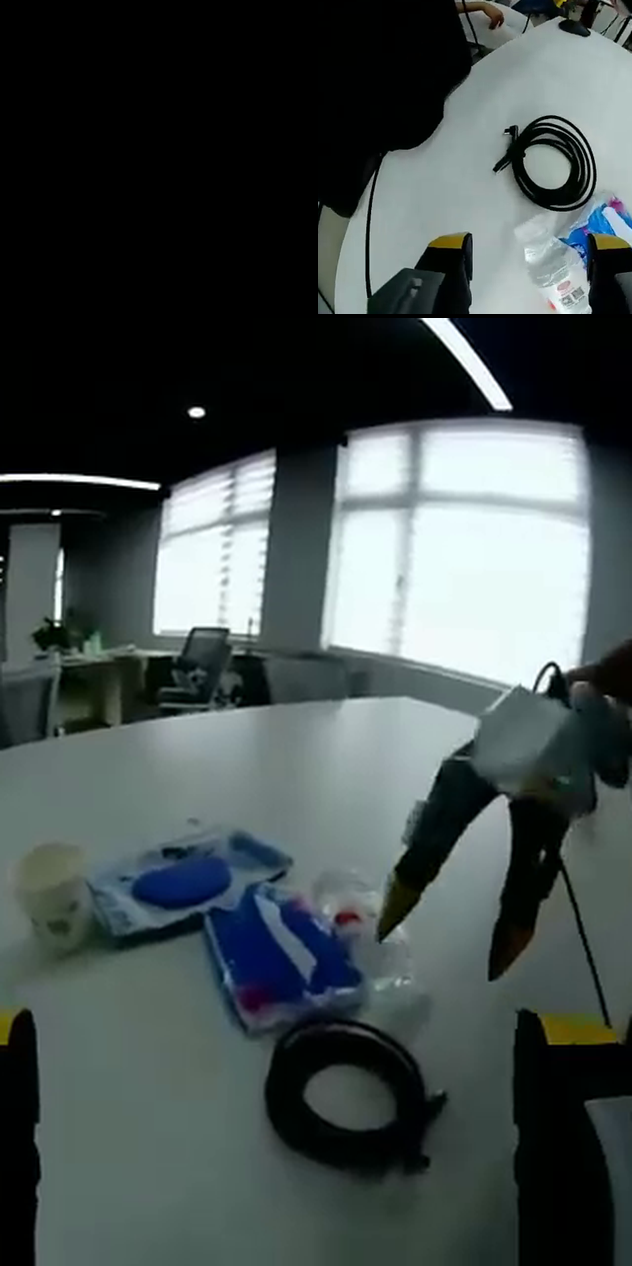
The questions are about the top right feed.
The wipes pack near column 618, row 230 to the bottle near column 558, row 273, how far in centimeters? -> approximately 8.4 centimetres
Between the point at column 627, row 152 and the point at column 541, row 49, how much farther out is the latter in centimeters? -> approximately 11.2 centimetres
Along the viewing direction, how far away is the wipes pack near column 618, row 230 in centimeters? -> approximately 12.2 centimetres
